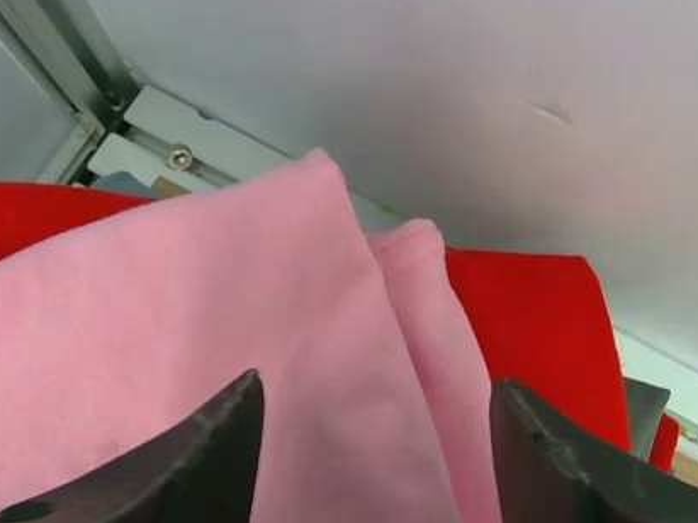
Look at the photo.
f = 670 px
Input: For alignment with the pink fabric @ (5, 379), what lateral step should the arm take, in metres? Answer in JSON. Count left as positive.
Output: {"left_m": 0.094}
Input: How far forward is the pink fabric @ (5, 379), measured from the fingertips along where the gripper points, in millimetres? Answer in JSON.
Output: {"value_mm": 11}
